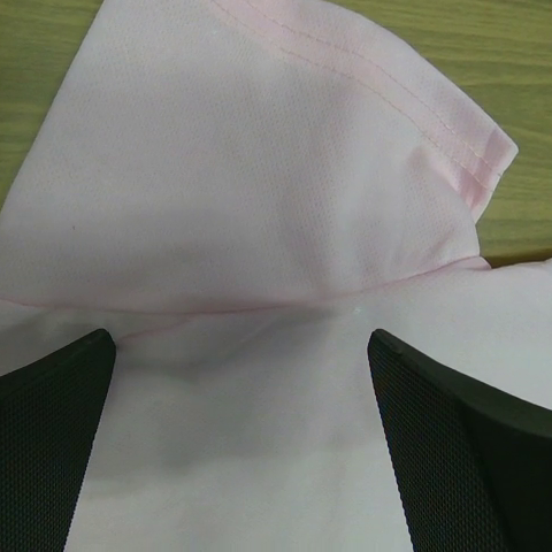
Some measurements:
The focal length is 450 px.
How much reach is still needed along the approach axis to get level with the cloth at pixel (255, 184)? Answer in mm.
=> 43 mm
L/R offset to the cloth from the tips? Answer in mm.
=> Right 6 mm
